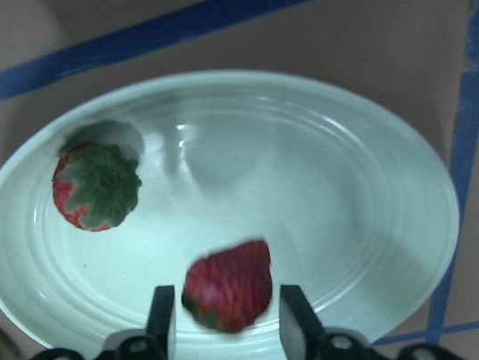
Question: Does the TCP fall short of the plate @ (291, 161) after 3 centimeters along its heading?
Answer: no

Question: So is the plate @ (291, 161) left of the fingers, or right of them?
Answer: right

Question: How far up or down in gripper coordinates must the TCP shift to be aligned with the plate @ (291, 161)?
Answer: up: 5.4 centimeters

